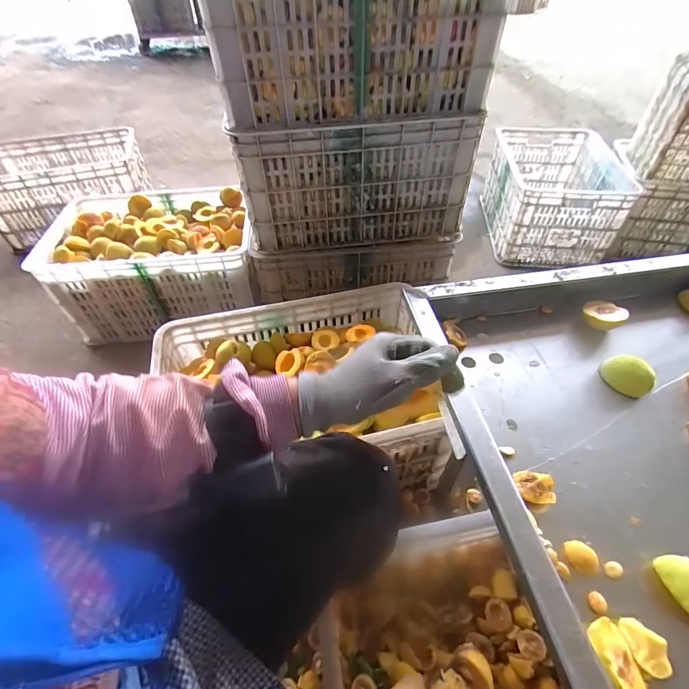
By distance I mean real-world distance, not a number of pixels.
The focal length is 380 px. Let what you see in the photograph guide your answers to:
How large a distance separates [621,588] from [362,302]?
613 mm

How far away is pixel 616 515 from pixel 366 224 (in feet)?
2.375

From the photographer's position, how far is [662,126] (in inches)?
46.96

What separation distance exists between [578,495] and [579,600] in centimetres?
9.9

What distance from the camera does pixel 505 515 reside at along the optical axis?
1.084ft

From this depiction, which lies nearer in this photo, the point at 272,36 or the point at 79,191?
the point at 272,36

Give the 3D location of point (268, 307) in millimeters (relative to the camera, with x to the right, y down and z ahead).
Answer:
(-157, -76, 786)

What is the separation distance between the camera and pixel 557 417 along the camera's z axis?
0.455 metres

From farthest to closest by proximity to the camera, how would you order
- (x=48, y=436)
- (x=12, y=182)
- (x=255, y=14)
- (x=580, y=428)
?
(x=12, y=182) → (x=255, y=14) → (x=580, y=428) → (x=48, y=436)

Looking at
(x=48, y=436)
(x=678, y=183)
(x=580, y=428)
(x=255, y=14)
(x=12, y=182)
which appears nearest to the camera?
(x=48, y=436)

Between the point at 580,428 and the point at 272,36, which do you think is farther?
the point at 272,36

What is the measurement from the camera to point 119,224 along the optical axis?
1.083m

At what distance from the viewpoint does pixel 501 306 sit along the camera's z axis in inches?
22.13

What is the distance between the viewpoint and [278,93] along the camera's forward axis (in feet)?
2.240

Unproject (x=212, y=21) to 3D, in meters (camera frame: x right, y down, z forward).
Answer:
(-0.205, -0.502, 0.595)

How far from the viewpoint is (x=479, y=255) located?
1.470 metres

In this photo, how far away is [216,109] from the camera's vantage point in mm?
2278

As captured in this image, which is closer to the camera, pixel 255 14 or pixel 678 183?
pixel 255 14

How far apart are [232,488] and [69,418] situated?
0.392 ft

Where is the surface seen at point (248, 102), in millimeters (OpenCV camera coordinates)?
(-174, -440, 697)

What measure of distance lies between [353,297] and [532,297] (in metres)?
0.366

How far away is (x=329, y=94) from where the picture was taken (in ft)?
2.368

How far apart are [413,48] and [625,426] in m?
0.674
